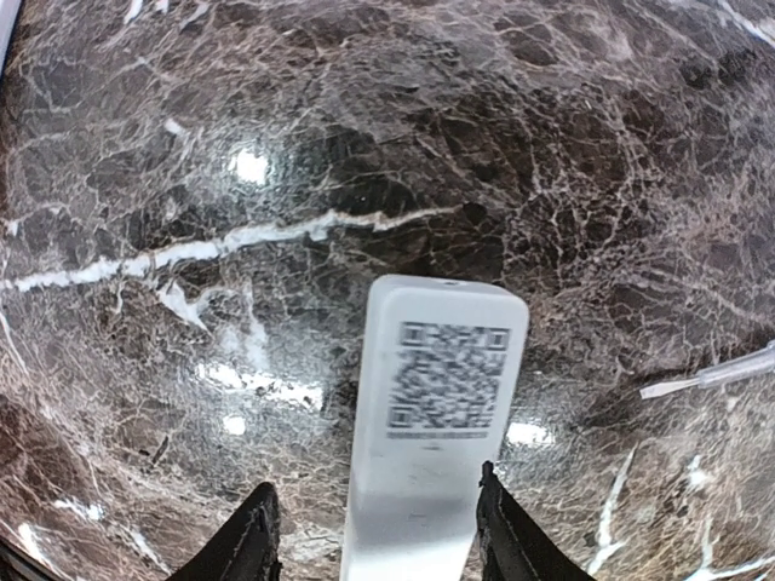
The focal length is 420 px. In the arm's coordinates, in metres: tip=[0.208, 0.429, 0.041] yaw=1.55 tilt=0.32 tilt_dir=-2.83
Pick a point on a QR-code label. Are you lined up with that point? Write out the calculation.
QR-code label: pixel (451, 363)
Going straight down, the gripper lands at: (379, 492)
Gap right in the picture ≈ 0.016 m
Gap up in the picture ≈ 0.035 m
Picture right, in the arm's axes = (cos(yaw), sin(yaw)) = (cos(1.55), sin(1.55)) = (0.021, 1.000)
Picture up, in the arm's axes = (-sin(yaw), cos(yaw)) = (-1.000, 0.021)
Move = gap right × picture right + gap up × picture up = 0.016 × (0.021, 1.000) + 0.035 × (-1.000, 0.021) = (-0.035, 0.017) m
New position = tip + move = (0.208, 0.429) + (-0.035, 0.017) = (0.173, 0.446) m
Length of the move = √((-0.035)² + 0.017²) = 0.039 m
Lined up (within 0.02 m)? 0.039 ≥ 0.02, so no
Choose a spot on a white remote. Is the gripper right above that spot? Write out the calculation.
White remote: pixel (442, 339)
Going straight down, the gripper lands at: (379, 492)
Gap right in the picture ≈ 0.014 m
Gap up in the picture ≈ 0.041 m
Picture right, in the arm's axes = (cos(yaw), sin(yaw)) = (cos(1.55), sin(1.55)) = (0.021, 1.000)
Picture up, in the arm's axes = (-sin(yaw), cos(yaw)) = (-1.000, 0.021)
Move = gap right × picture right + gap up × picture up = 0.014 × (0.021, 1.000) + 0.041 × (-1.000, 0.021) = (-0.041, 0.015) m
New position = tip + move = (0.208, 0.429) + (-0.041, 0.015) = (0.167, 0.444) m
Length of the move = √((-0.041)² + 0.015²) = 0.044 m
Lined up (within 0.02 m)? 0.044 ≥ 0.02, so no
